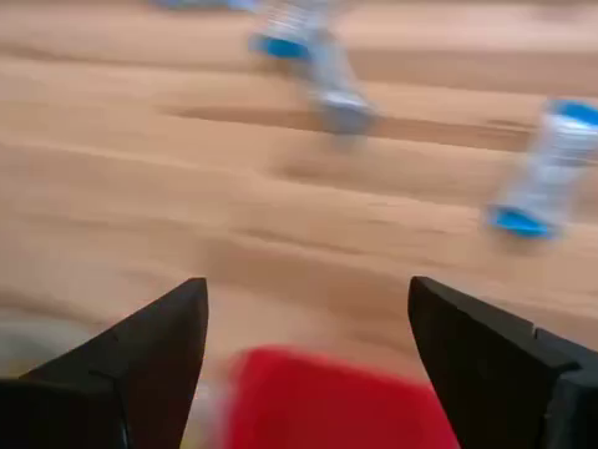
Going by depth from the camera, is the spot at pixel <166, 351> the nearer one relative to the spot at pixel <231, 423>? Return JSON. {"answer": true}
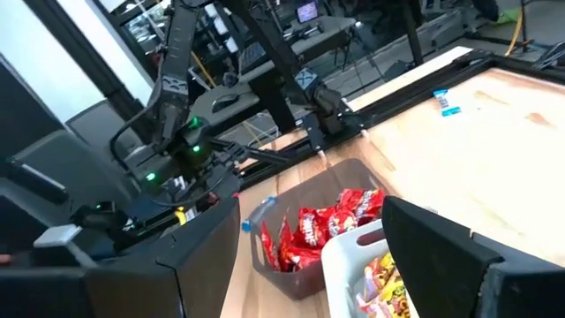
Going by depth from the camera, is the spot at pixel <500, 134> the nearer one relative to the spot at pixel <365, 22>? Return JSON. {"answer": true}
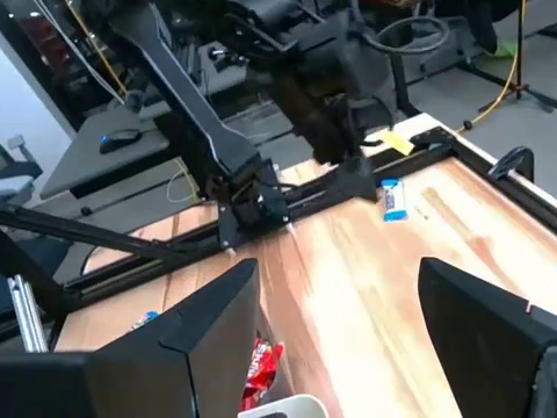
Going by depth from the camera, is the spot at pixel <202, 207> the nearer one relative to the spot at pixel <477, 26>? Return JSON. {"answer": true}
